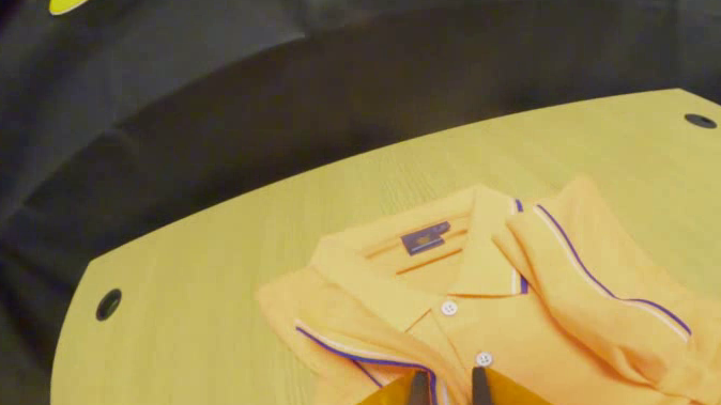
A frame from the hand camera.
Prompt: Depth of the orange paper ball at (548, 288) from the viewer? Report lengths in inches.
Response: No orange paper ball visible.

Prompt: Give the pixel coordinates of an orange polo shirt.
Response: (511, 320)

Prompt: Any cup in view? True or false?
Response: False.

Prompt: Any pale wooden table in view? True or false?
Response: True.

